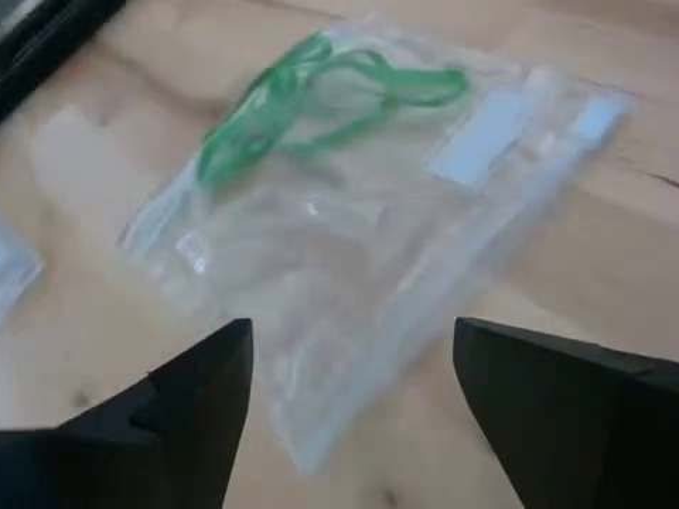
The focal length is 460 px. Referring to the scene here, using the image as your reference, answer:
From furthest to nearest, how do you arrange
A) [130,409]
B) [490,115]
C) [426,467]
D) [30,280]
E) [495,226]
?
[30,280] > [490,115] > [495,226] > [426,467] > [130,409]

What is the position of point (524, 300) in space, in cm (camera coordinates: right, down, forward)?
(5.8, 1.4, 14.8)

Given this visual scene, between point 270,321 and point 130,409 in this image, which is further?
point 270,321

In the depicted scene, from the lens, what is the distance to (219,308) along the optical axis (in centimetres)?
18.4

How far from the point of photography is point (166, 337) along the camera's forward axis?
0.186 m

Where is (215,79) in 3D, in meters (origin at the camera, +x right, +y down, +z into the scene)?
(-0.073, -0.102, 0.264)

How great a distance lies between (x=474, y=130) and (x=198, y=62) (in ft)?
0.602

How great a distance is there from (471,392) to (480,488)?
47 millimetres

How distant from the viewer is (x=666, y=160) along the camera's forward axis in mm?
155

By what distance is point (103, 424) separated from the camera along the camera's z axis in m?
0.057

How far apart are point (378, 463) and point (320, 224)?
9.3 cm

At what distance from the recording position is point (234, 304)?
0.183 meters

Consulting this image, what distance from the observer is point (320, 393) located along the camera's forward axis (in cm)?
15.4

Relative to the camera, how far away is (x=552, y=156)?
16.9cm

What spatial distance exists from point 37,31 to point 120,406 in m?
0.408

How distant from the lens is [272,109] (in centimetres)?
23.4

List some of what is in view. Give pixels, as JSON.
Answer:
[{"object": "clear zip bag", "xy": [379, 212]}]

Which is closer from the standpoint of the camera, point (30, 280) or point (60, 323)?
point (60, 323)
